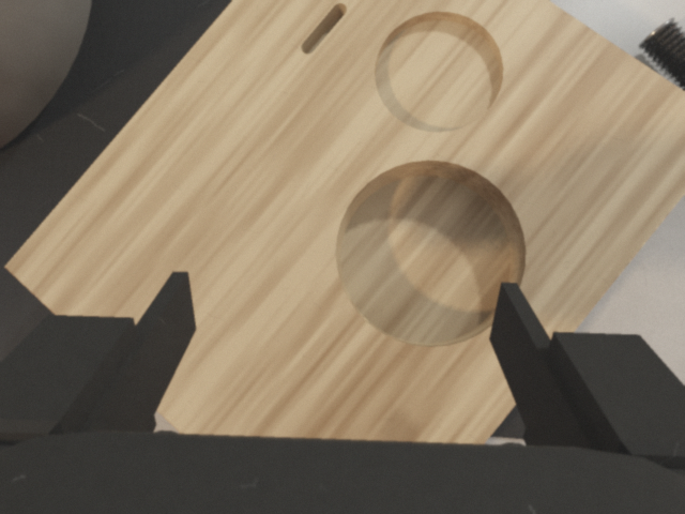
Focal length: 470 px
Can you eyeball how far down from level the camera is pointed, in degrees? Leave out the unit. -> 82
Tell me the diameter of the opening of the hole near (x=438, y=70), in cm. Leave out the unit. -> 3.6
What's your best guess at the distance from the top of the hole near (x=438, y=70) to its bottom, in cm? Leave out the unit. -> 0.4
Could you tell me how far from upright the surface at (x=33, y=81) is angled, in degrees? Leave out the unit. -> 13
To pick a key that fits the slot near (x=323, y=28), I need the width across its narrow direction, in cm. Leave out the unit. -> 0.4
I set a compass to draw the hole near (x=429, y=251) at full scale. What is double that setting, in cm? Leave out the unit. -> 5.1
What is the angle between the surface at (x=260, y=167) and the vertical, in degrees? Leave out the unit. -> 90
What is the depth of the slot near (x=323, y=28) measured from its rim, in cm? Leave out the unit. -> 0.6
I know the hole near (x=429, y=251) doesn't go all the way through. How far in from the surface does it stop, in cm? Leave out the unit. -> 1.5
